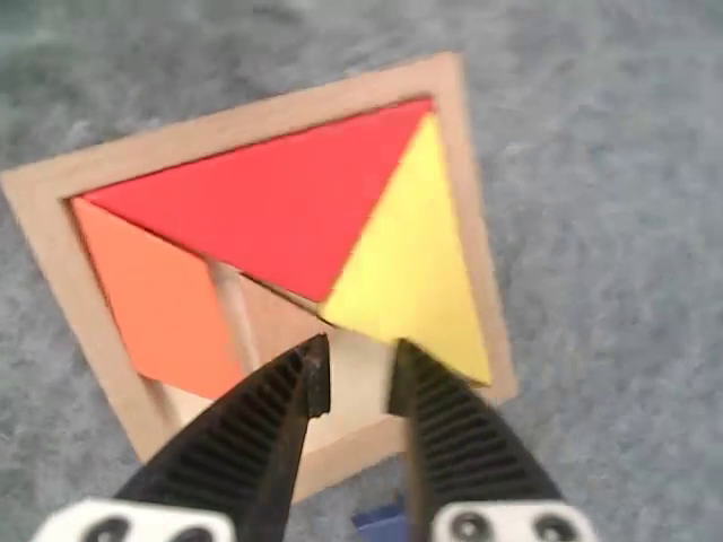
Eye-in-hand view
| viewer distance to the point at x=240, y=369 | 15.7 centimeters |
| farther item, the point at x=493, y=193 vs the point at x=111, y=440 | the point at x=493, y=193 |
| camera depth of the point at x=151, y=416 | 15.3 centimeters |
